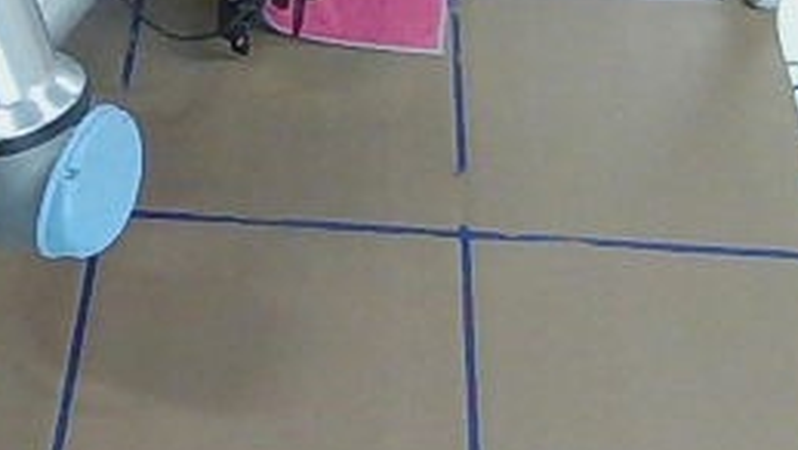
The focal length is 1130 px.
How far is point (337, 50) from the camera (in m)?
1.39
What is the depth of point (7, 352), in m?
1.15
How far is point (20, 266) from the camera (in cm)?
121.0
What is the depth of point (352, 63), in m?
1.38
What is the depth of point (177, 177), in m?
1.28
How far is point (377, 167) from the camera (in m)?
1.29
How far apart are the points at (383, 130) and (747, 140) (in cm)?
42.0
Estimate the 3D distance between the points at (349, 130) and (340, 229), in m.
0.15
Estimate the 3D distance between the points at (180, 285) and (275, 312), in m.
0.11
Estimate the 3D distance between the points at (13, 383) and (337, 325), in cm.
33.3
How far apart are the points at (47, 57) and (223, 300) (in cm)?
44.1
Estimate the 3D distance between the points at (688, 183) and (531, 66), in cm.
23.9
